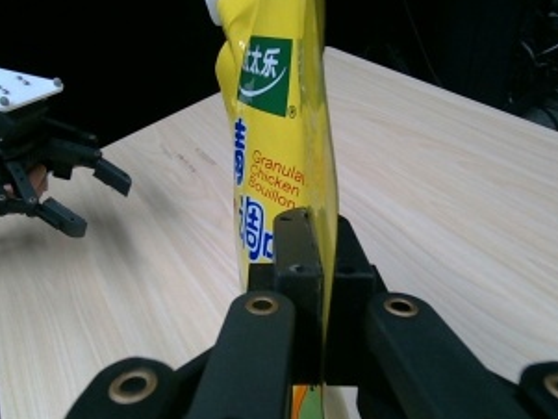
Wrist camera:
How far back from the lens is the pouch located at x=273, y=126? Reply in plain English. I'd estimate 0.123 m.
How far does the camera sit from point x=171, y=238? Reply in plain English. Point x=171, y=238 sits about 0.429 m away.
What's the z-distance of point x=395, y=52 from the camera? Reply in plain English. About 1.503 m.
checking depth order, point x=536, y=286 or point x=279, y=104 nearer the camera? Reply in plain English. point x=279, y=104
